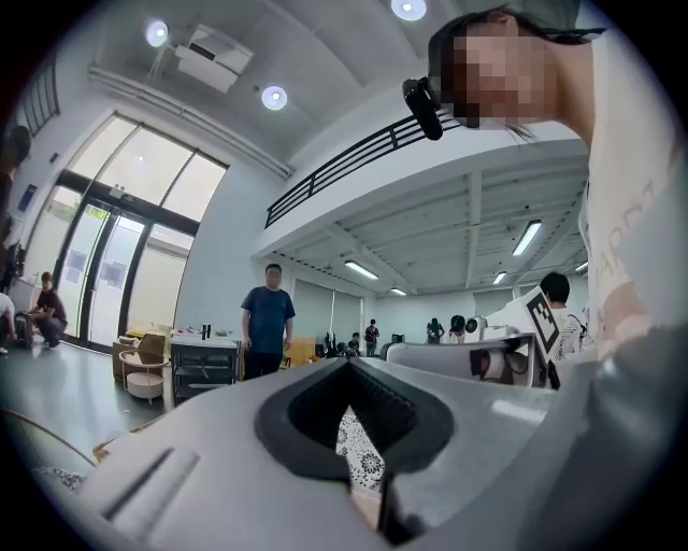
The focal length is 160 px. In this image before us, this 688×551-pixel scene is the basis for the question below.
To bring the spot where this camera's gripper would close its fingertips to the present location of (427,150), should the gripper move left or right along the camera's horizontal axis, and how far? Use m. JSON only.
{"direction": "right", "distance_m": 0.754}

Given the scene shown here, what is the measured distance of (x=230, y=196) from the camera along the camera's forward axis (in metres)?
2.36

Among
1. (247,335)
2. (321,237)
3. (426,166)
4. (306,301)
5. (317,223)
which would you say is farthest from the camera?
(306,301)

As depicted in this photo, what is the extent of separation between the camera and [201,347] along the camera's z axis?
115.7 centimetres

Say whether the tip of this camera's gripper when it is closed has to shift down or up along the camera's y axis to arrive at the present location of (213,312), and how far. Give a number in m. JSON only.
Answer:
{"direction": "down", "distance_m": 0.486}

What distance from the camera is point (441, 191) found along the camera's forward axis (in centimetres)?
150.5

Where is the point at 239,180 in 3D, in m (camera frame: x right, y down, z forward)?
(-2.017, -1.855, 2.464)

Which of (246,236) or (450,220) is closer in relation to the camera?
(450,220)

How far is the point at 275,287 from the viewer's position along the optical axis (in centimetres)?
166.8

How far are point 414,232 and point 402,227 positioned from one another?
0.813 ft

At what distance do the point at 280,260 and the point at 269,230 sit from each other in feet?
2.52

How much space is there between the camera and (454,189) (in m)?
1.45

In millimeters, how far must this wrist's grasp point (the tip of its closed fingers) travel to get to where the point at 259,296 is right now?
1720

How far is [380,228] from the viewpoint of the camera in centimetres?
229.6

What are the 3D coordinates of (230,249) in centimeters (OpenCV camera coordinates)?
(-195.7, -49.2, 239.2)

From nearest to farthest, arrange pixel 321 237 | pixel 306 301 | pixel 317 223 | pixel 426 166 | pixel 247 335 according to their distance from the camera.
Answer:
pixel 426 166 < pixel 247 335 < pixel 317 223 < pixel 321 237 < pixel 306 301

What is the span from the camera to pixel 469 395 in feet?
0.20

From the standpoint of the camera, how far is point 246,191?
8.536ft

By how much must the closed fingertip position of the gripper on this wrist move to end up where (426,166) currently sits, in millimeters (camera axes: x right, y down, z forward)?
(694, -1029, 1050)

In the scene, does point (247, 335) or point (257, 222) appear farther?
point (257, 222)

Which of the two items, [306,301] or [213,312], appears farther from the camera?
[306,301]

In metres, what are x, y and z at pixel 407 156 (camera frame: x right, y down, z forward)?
(0.602, -1.178, 1.294)

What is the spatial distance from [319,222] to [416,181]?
1159mm

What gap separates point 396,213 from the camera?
6.425 feet

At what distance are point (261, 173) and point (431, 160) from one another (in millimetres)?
3253

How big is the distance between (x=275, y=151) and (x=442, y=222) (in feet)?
11.25

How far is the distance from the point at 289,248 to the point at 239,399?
3.10 metres
